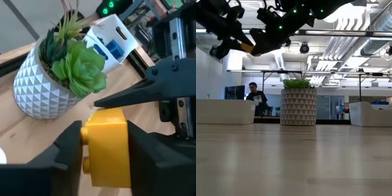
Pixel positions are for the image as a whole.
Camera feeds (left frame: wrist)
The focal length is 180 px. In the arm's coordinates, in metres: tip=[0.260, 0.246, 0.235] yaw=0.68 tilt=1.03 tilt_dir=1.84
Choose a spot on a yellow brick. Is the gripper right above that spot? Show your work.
Yellow brick: at (108, 146)
Going straight down, the gripper lands at: (7, 179)
Offset right in the picture ≈ -0.009 m (measured in the arm's xy plane; from this camera angle, the point appears right of the landing spot)
Offset up in the picture ≈ -0.016 m (measured in the arm's xy plane; from this camera angle, the point appears above the landing spot)
Picture right, in the arm's axes = (cos(yaw), sin(yaw)) = (cos(0.68), sin(0.68)) = (0.778, 0.629)
Picture up, in the arm's axes = (-sin(yaw), cos(yaw)) = (-0.629, 0.778)
Move = offset right × picture right + offset up × picture up = -0.009 × (0.778, 0.629) + (-0.016) × (-0.629, 0.778) = (0.003, -0.018) m
New position = tip + move = (0.260, 0.246) + (0.003, -0.018) = (0.263, 0.228) m
Length of the move = √(0.003² + (-0.018)²) = 0.018 m
Lined up (within 0.02 m)? 0.018 < 0.02, so yes
